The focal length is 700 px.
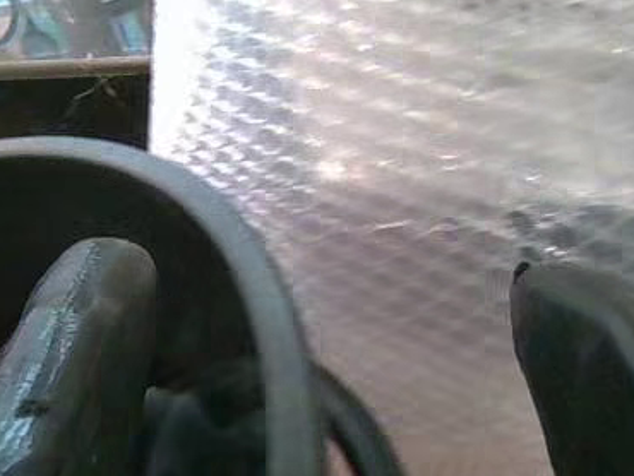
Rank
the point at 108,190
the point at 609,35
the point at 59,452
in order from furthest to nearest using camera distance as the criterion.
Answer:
the point at 108,190 > the point at 609,35 > the point at 59,452

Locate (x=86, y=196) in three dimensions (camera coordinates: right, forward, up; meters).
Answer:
(-0.080, 0.237, 0.014)

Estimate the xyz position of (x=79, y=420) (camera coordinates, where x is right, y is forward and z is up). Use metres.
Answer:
(-0.022, 0.064, -0.017)

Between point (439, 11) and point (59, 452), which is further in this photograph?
point (439, 11)

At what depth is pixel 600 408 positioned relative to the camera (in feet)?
0.26

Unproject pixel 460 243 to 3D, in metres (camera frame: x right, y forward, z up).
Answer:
(0.035, 0.176, -0.001)

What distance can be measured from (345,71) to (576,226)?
0.208 feet

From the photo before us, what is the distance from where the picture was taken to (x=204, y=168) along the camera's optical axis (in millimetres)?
224

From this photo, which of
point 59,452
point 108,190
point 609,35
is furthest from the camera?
point 108,190

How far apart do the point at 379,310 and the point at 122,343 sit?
0.14 meters

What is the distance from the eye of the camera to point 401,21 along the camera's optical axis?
0.15 meters

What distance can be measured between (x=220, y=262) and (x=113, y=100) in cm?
29.9

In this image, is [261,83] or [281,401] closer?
[281,401]

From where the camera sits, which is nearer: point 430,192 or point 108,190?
point 430,192

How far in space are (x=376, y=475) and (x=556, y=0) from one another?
113 millimetres

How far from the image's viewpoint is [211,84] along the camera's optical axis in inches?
8.07

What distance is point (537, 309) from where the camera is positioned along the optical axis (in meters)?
0.10

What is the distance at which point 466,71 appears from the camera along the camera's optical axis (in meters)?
0.15

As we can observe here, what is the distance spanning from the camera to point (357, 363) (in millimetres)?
227

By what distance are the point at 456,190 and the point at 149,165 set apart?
0.10m

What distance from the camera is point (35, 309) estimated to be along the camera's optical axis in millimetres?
77

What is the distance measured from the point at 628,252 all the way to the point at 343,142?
7.1 cm

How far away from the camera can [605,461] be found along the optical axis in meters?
0.08
